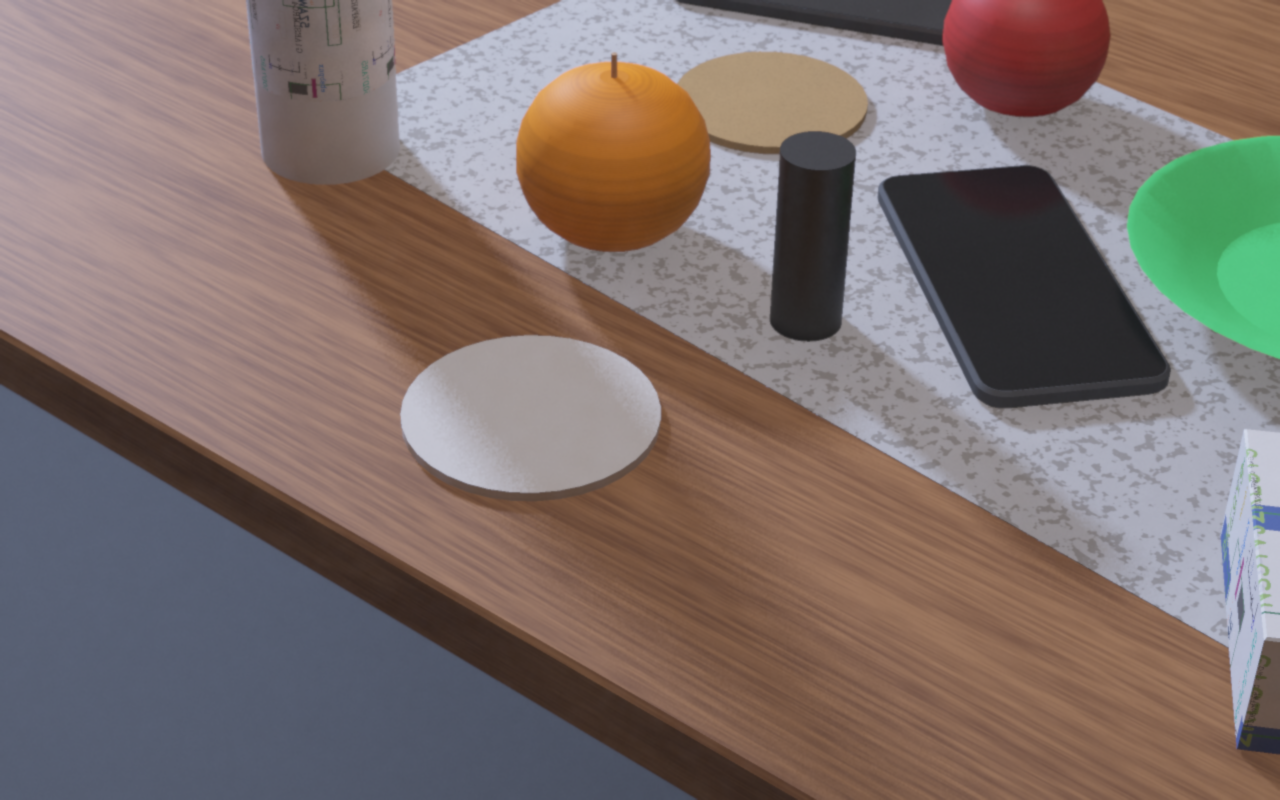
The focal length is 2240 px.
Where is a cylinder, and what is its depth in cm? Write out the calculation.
Pixel: (812, 235)
Endpoints: (806, 341), (819, 131)
Span in the image = √((819 - 806)² + (341 - 131)²) = 210 px
Physical span ≈ 8.2 cm
Distance = focal length × physical span / span in the image = 2240 × 8.2 / 210 = 87.5 cm
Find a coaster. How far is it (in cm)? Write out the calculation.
Pixel: (530, 418)
Endpoints: (401, 418), (659, 418)
Span in the image = 659 - 401 = 258 px
Physical span ≈ 9.4 cm
Distance = focal length × physical span / span in the image = 2240 × 9.4 / 258 = 81.6 cm
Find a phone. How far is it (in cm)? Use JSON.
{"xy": [1020, 288], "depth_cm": 88.2}
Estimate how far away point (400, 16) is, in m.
1.077
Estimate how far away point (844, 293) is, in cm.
89.2
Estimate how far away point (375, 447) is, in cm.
80.9
